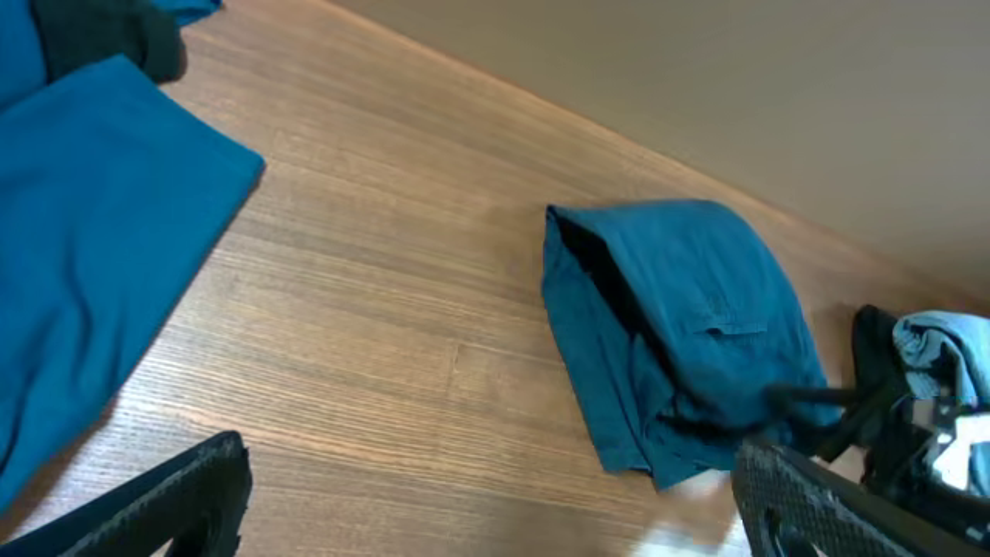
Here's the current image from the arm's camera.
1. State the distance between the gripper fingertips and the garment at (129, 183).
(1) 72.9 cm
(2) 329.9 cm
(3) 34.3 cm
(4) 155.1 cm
(3) 34.3 cm
